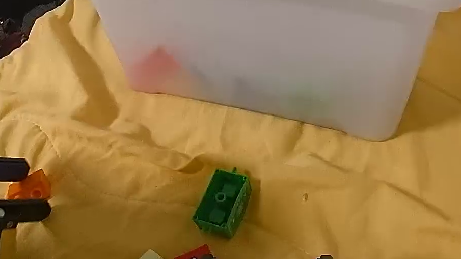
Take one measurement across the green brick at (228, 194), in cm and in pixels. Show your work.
Physical size ≈ 3.9 cm
Edges: (210, 233), (239, 173)
Size in pixels = √((239 − 210)² + (233 − 173)²) = 67 px
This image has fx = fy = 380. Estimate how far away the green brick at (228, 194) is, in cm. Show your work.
Distance from the camera = focal length × physical size / size in pixels = 380 × 3.9 / 67 = 22.1 cm
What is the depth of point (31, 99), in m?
0.303
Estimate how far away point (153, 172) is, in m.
0.251
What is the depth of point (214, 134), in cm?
27.4
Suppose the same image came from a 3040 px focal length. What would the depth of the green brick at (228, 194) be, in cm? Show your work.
Distance from the camera = focal length × physical size / size in pixels = 3040 × 3.9 / 67 = 177.0 cm
